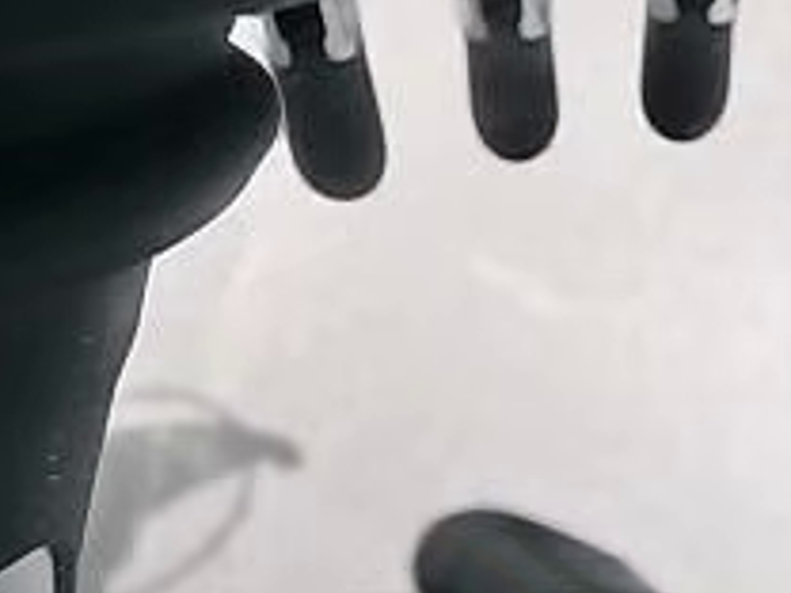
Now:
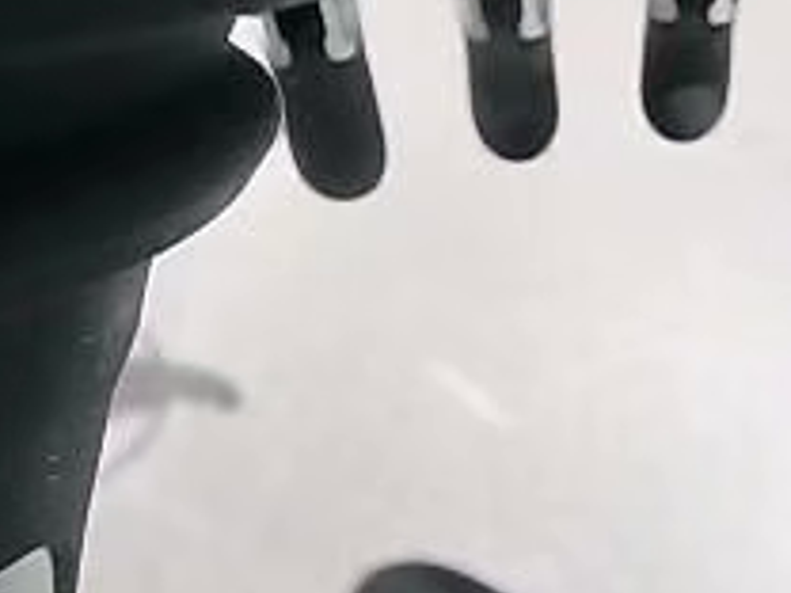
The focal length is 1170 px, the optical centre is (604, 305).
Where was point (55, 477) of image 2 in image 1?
on the gripper
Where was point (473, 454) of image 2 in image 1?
[524, 397]
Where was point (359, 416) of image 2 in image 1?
[407, 369]
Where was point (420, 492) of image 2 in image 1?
[474, 439]
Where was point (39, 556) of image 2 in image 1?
on the gripper
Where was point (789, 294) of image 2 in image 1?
out of view
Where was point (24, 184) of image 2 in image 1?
on the gripper
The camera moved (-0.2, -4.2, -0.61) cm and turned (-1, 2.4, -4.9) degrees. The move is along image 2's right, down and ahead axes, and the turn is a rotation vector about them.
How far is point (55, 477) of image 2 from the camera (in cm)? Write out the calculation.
In image 1: it moves with the camera, so can't triangulate
Depth by eye ~ 7.1 cm
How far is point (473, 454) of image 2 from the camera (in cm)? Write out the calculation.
In image 1: (524, 397)
Lens distortion: small
Without the rotation = (524, 397) rotated by (1, -2.4, 4.9) degrees = (468, 368)
Parallax in y = 368 - 454 = -86 px
Pixels from centre = 368 - 305 = 63 px
Depth = (focal length * move down - pixels from centre * move ahead) / parallax = (1170 * (-4.2) - 63 * (-0.61)) / (-86) = (-4914 - (-38.43)) / (-86) = -4875.57 / (-86) = 56.7 cm
